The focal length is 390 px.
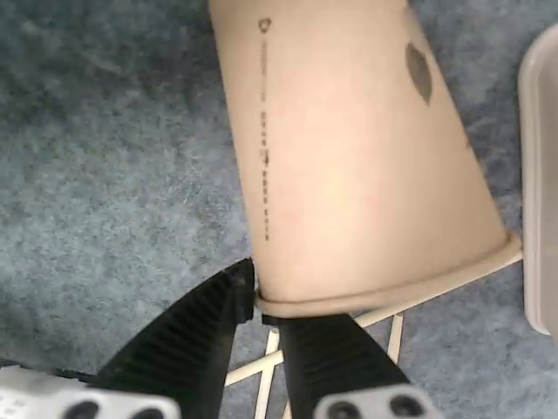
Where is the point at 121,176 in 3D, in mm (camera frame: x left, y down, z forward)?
(68, -13, 161)

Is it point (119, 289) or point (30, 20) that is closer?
point (30, 20)

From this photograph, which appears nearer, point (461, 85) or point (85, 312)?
point (461, 85)

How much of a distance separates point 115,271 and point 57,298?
0.032 metres

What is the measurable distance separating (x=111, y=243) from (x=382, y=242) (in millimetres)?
127

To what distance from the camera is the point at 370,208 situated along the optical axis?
97 millimetres

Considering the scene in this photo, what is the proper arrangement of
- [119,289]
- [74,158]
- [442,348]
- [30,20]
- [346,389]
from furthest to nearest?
1. [442,348]
2. [119,289]
3. [74,158]
4. [30,20]
5. [346,389]

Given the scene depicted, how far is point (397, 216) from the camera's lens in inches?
3.80

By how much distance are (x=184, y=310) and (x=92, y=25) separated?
105 millimetres

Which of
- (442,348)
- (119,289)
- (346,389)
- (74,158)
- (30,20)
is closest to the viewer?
(346,389)

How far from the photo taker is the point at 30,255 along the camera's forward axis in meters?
0.175

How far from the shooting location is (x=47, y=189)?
6.41 inches

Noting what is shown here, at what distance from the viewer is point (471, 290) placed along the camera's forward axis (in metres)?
0.190

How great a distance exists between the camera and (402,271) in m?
0.097

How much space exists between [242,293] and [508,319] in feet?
0.495

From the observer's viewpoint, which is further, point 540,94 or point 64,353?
point 64,353

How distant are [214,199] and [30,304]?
0.342ft

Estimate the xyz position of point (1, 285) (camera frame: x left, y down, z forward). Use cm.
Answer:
(13.2, 3.5, 18.1)

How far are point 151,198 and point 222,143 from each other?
39 mm

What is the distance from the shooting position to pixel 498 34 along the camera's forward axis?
143mm

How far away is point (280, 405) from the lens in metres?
0.218

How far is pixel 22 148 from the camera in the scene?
0.155 m

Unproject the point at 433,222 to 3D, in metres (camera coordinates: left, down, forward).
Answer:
(-0.036, 0.003, 0.097)
